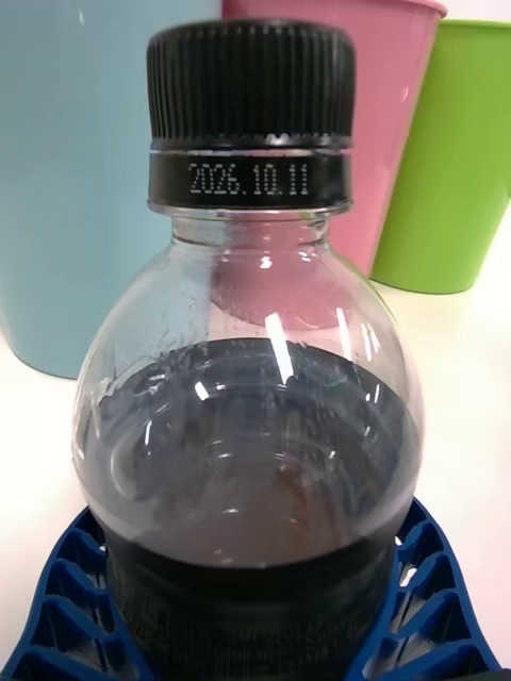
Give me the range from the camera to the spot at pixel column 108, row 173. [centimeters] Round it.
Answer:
Approx. 22 cm
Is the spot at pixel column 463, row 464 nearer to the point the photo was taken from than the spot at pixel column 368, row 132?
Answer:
Yes
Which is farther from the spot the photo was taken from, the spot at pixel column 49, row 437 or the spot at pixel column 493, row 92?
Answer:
The spot at pixel column 493, row 92
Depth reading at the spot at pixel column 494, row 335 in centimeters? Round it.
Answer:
Approx. 37 cm
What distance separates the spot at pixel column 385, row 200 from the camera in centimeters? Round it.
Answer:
Approx. 34 cm
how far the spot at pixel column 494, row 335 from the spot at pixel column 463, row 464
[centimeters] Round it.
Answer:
Approx. 18 cm
